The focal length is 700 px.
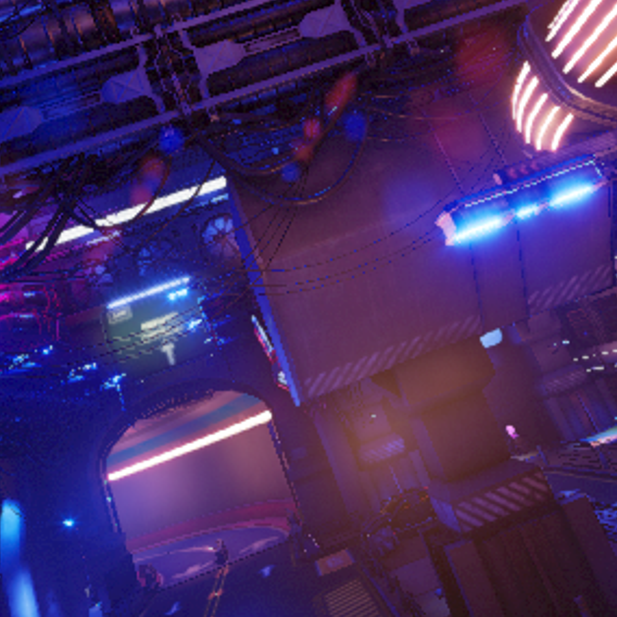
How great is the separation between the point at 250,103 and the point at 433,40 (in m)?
4.87

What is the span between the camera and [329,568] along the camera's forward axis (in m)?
39.1

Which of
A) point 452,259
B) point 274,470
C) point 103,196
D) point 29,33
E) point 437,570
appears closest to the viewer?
point 29,33

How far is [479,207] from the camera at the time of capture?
3.08 metres

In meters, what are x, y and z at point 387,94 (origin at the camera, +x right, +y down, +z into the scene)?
(1.91, -5.20, 16.33)

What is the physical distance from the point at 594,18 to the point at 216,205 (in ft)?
163

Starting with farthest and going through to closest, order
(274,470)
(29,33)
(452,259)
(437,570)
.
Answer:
(274,470)
(437,570)
(452,259)
(29,33)

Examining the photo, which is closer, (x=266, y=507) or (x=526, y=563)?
(x=526, y=563)

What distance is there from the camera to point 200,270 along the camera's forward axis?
5033 centimetres

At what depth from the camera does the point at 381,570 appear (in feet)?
107

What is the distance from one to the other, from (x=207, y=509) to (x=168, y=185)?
37.7 metres

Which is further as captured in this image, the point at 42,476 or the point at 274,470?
the point at 274,470

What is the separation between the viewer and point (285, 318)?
19.5 m

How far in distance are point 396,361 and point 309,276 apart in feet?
14.0

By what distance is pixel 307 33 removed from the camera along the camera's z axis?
15747mm

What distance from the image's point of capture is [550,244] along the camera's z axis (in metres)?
20.8

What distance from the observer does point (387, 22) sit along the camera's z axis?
1634 centimetres

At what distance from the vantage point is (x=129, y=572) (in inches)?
1864

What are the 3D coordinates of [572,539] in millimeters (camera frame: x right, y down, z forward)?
(6764, 5711, 20773)

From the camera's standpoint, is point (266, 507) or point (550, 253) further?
point (266, 507)

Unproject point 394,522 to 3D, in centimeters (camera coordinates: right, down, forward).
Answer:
(415, 1042, 3958)

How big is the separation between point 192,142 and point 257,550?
133 ft

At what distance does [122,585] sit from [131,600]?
1.29m
